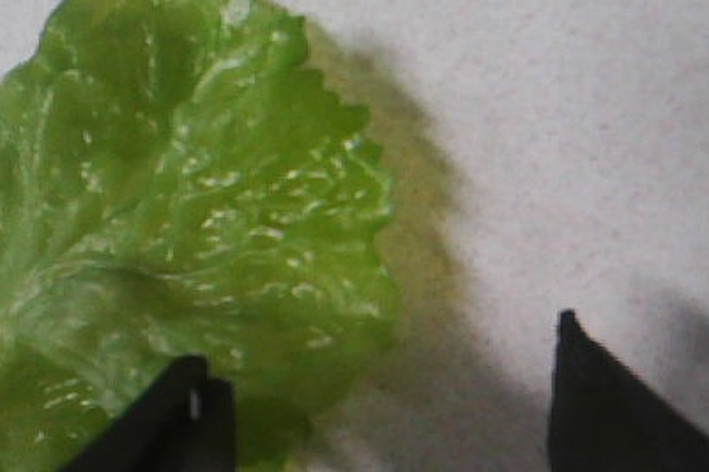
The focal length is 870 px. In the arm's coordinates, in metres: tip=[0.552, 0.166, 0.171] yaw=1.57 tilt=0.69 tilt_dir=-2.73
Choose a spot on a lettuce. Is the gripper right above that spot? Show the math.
Lettuce: at (147, 232)
Going straight down, the gripper lands at: (457, 413)
Gap right in the picture ~ -0.045 m
Gap up in the picture ~ 0.030 m
Picture right, in the arm's axes = (cos(yaw), sin(yaw)) = (cos(1.57), sin(1.57)) = (0.001, 1.000)
Picture up, in the arm's axes = (-sin(yaw), cos(yaw)) = (-1.000, 0.001)
Move = gap right * picture right + gap up * picture up = -0.045 * (0.001, 1.000) + 0.030 * (-1.000, 0.001) = (-0.030, -0.045) m
New position = tip + move = (0.552, 0.166) + (-0.030, -0.045) = (0.522, 0.121) m
Distance to move = sqrt((-0.030)**2 + (-0.045)**2) = 0.054 m
Lined up (within 0.02 m)? 0.054 >= 0.02, so no
